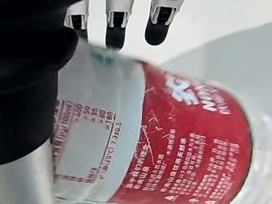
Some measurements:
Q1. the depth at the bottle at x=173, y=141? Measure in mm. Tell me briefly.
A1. Measured from the camera, the bottle at x=173, y=141 is 88mm away.

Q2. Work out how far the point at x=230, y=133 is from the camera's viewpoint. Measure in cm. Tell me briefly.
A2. From where the picture was taken, the point at x=230, y=133 is about 10.1cm away.

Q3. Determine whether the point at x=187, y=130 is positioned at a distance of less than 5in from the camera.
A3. yes

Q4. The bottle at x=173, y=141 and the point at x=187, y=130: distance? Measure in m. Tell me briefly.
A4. Between the bottle at x=173, y=141 and the point at x=187, y=130, the distance is 0.007m.

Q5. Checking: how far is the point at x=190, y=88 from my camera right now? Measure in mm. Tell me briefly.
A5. From where the picture was taken, the point at x=190, y=88 is about 100mm away.

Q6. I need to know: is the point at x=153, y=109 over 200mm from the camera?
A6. no

